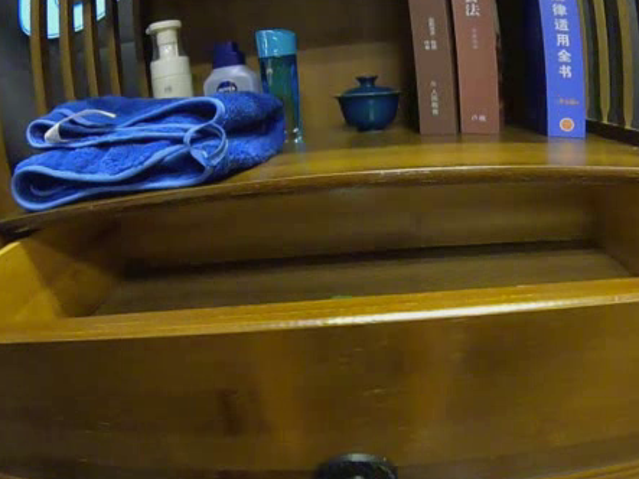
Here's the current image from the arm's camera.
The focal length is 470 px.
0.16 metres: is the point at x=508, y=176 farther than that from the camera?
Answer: yes
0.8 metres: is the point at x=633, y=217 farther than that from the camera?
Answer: no
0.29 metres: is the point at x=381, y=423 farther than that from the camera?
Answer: no
